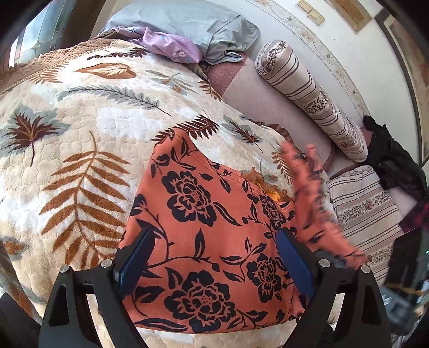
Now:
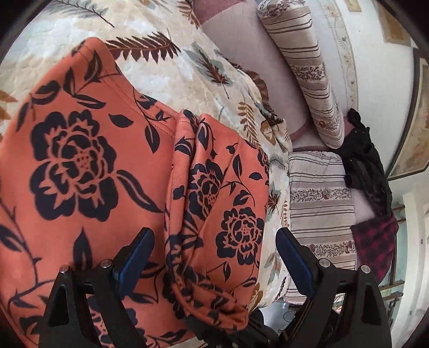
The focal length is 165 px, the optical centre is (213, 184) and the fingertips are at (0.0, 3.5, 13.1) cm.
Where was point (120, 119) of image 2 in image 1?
[205, 176]
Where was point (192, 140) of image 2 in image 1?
[249, 183]
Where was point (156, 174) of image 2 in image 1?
[233, 204]
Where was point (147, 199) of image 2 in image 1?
[230, 217]
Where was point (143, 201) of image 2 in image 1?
[229, 219]
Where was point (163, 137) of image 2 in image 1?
[231, 184]
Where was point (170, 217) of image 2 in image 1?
[247, 228]
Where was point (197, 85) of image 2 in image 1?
[238, 149]
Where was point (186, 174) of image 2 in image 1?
[251, 204]
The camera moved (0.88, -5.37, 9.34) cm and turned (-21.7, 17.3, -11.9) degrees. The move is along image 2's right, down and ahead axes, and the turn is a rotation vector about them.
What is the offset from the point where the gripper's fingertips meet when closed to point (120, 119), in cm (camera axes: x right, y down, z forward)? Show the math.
Same point in image 1: (205, 176)
Lens distortion: too large to triangulate
Estimated depth ≈ 11.1 cm
Right of the camera ≈ -7.6 cm
Down from the camera ≈ -5.3 cm
From the fingertips = (right, down, depth) - fingertips = (-7.6, -5.3, 11.1) - (0.0, 3.5, 13.1) = (-7.6, -8.8, -2.0) cm
Between the fingers? no
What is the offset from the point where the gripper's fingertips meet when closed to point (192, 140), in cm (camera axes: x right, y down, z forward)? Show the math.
Same point in image 1: (249, 183)
Lens distortion: too large to triangulate
Estimated depth ≈ 15.7 cm
Right of the camera ≈ -2.1 cm
Down from the camera ≈ -4.3 cm
From the fingertips = (right, down, depth) - fingertips = (-2.1, -4.3, 15.7) - (0.0, 3.5, 13.1) = (-2.1, -7.8, 2.6) cm
Between the fingers? no
